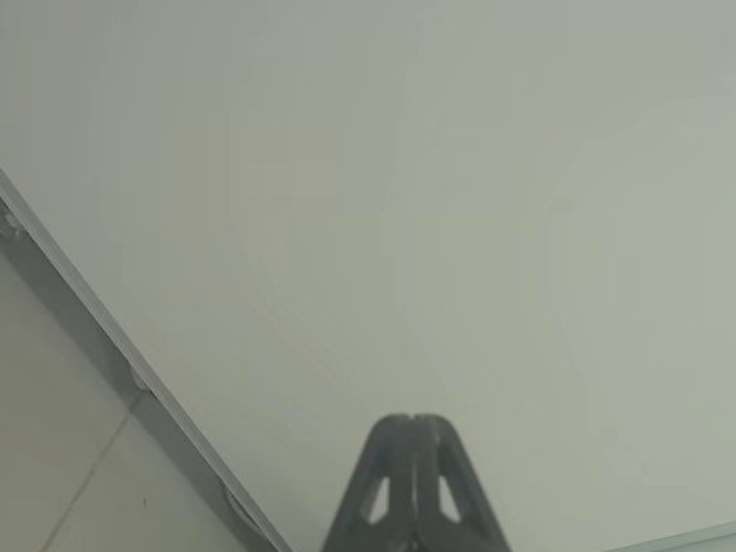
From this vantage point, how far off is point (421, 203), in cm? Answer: 68.1 centimetres.
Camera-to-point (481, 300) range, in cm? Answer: 72.4 centimetres.
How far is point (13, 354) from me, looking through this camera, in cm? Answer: 75.9 centimetres.
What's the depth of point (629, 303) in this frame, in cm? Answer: 71.1 centimetres.
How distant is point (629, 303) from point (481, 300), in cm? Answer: 16.2 centimetres.
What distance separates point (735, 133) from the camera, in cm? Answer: 62.2 centimetres.
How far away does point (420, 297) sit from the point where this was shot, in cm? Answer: 73.1 centimetres.
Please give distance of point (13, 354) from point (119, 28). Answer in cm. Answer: 37.0 centimetres.
